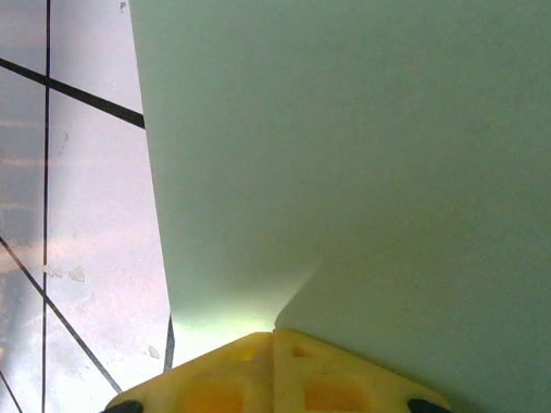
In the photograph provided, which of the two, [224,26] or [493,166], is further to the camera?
[224,26]

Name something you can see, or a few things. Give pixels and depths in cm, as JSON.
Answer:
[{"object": "paper", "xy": [404, 95], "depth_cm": 7.0}]

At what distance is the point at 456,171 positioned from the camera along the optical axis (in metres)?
0.07

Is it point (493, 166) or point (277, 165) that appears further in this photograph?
point (277, 165)

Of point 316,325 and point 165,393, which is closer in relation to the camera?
point 165,393

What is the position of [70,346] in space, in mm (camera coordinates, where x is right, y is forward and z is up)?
(-90, 186, -61)

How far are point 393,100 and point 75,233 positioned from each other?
0.14m

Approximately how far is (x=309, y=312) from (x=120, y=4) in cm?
10.4

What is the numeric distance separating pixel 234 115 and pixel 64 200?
10.8cm

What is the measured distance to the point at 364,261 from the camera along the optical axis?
0.260ft

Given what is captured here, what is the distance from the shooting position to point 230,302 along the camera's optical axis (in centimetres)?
10.7

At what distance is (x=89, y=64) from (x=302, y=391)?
0.416ft

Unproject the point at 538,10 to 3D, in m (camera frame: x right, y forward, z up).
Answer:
(0.034, 0.056, 0.026)

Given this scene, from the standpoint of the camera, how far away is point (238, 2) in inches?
3.54

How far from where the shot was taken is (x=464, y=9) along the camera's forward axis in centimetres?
6.1

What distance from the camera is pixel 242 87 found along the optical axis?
9.3 cm

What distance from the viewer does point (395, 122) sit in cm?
7.1

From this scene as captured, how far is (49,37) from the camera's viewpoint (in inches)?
6.41
